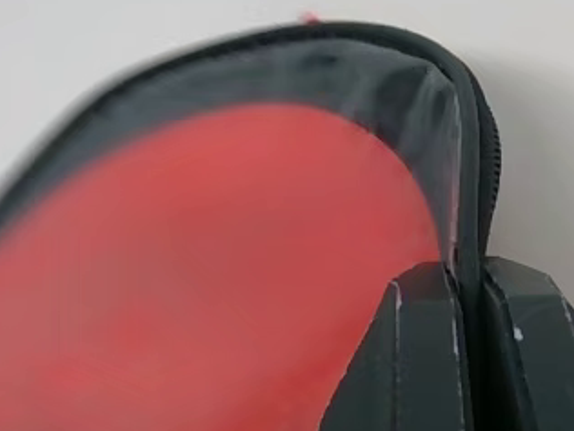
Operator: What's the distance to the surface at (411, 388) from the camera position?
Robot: 2.6 in.
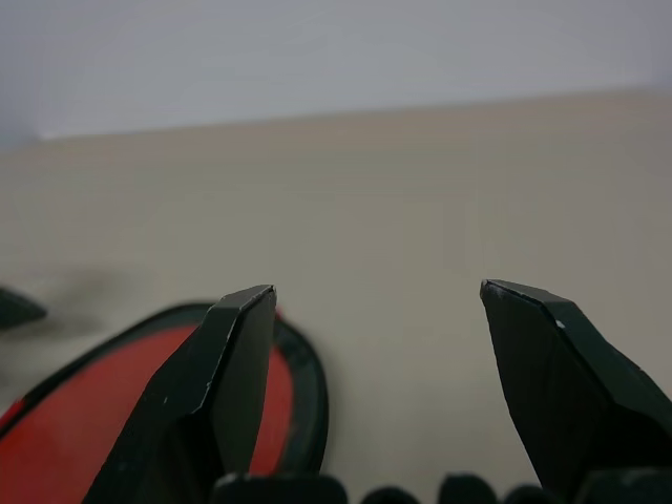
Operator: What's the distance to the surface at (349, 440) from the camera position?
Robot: 7.1 in.
